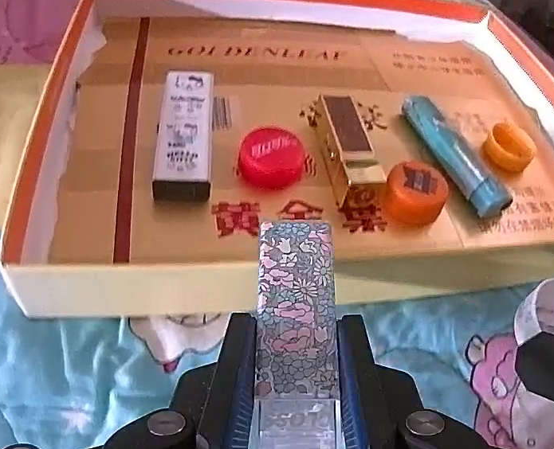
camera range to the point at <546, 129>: 0.287m.
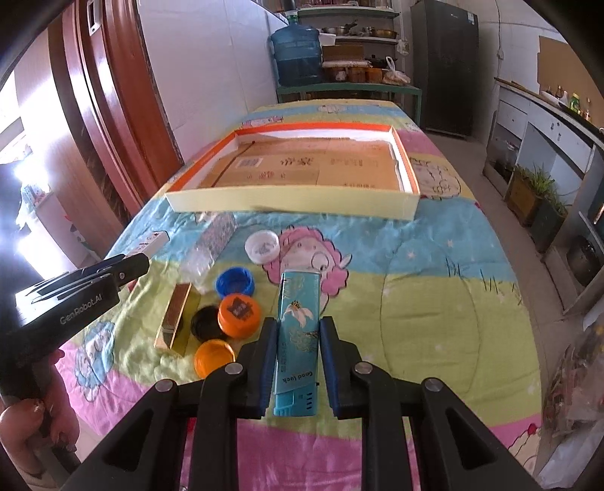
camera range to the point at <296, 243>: 0.210m.
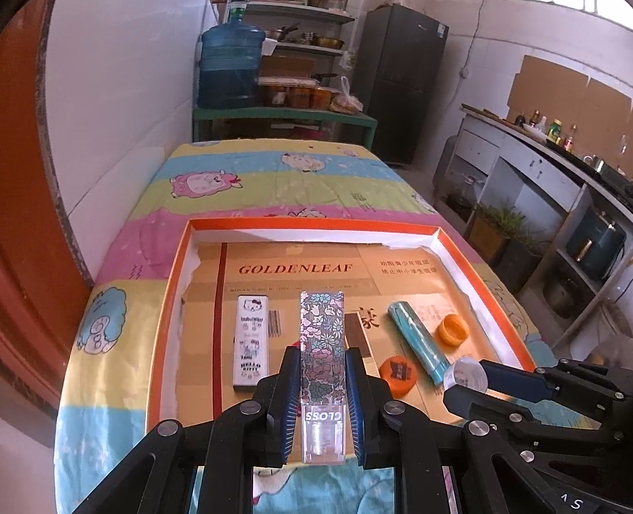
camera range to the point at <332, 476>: 0.127m.
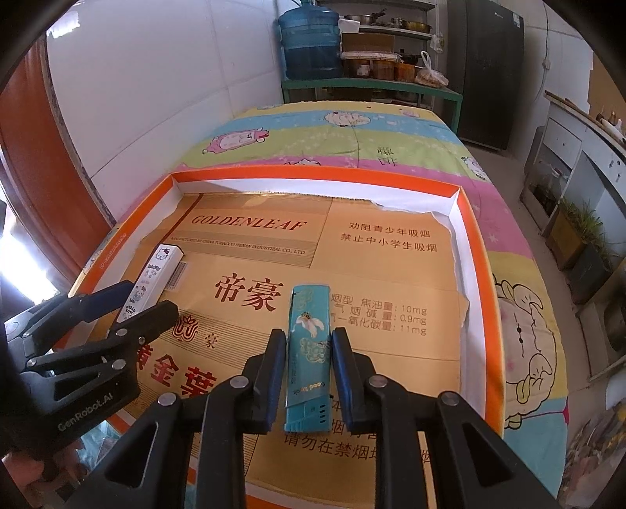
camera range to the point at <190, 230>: 0.202m.
